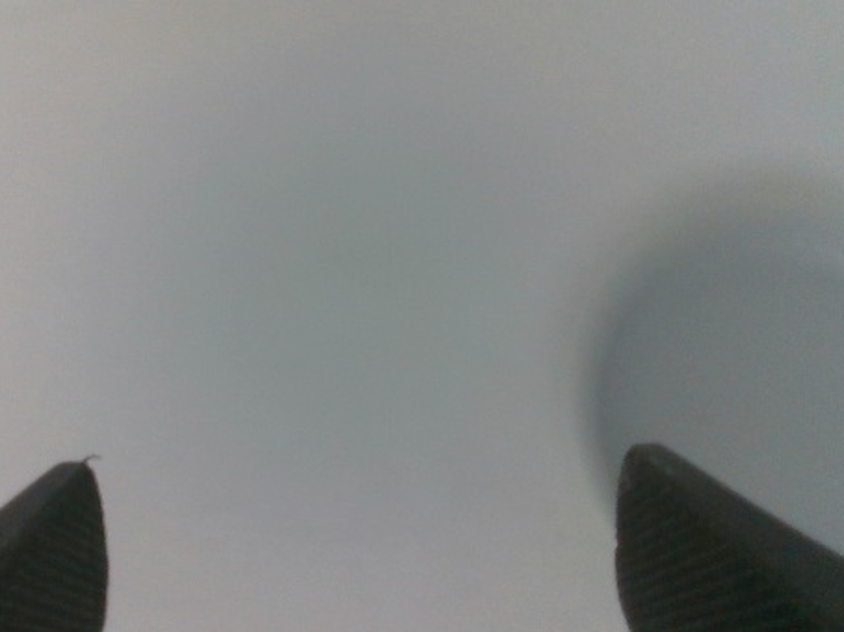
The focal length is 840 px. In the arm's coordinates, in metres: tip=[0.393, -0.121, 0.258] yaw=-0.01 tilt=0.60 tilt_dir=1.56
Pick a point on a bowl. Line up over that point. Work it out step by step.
Bowl: at (783, 372)
Spot straight below the gripper: (354, 503)
Gap right in the picture ≈ 0.187 m
Gap up in the picture ≈ 0.049 m
Picture right, in the arm's axes = (cos(yaw), sin(yaw)) = (cos(-0.01), sin(-0.01)) = (1.000, -0.010)
Picture up, in the arm's axes = (-sin(yaw), cos(yaw)) = (0.010, 1.000)
Move = gap right * picture right + gap up * picture up = 0.187 * (1.000, -0.010) + 0.049 * (0.010, 1.000) = (0.187, 0.047) m
Goal = tip + move = (0.393, -0.121) + (0.187, 0.047) = (0.580, -0.074) m
Length of the move = sqrt(0.187^2 + 0.047^2) = 0.193 m
Lined up to begin with (within 0.02 m)? 0.193 >= 0.02, so no
